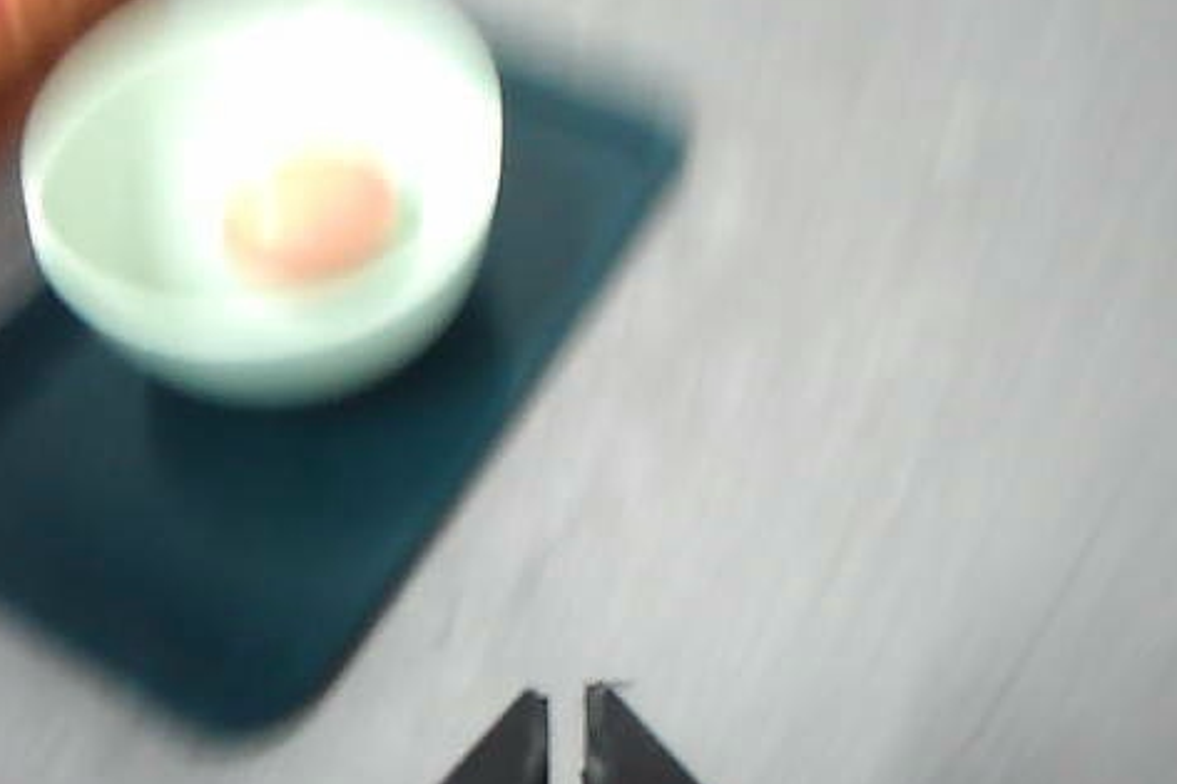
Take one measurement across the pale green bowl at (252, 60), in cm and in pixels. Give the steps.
Real span ≈ 13.1 cm
Edge pixels: (23, 180), (496, 180)
Span in pixels = 496 - 23 = 473 px
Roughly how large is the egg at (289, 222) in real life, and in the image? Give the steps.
Real span ≈ 5.8 cm
Edge pixels: (228, 238), (395, 196)
Span in pixels = √((395 - 228)² + (238 - 196)²) = 172 px
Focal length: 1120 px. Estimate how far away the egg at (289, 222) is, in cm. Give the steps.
Depth = focal length · real span / span in pixels = 1120 · 5.8 / 172 = 37.8 cm
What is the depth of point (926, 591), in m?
0.326
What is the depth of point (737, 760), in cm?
29.8
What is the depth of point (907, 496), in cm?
34.3
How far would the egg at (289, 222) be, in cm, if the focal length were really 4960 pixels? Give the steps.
Depth = focal length · real span / span in pixels = 4960 · 5.8 / 172 = 167.3 cm
